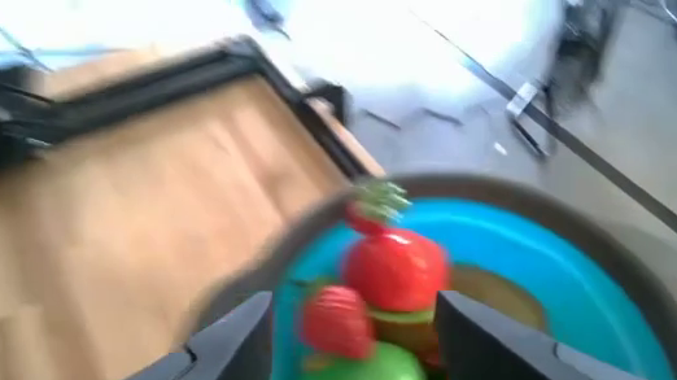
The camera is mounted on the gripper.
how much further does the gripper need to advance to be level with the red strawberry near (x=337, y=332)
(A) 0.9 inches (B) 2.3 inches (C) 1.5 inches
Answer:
(B) 2.3 inches
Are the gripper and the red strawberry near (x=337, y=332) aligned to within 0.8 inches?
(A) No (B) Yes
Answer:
(A) No
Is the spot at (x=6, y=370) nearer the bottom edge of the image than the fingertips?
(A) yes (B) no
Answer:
(A) yes
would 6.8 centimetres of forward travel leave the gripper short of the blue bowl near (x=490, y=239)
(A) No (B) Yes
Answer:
(B) Yes
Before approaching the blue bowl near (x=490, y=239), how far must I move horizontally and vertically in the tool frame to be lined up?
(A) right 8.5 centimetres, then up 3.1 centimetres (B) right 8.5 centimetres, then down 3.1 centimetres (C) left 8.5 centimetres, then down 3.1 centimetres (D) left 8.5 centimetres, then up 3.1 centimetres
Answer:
(B) right 8.5 centimetres, then down 3.1 centimetres
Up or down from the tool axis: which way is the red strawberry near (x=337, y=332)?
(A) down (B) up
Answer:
(A) down
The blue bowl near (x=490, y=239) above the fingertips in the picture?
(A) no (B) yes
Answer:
(B) yes
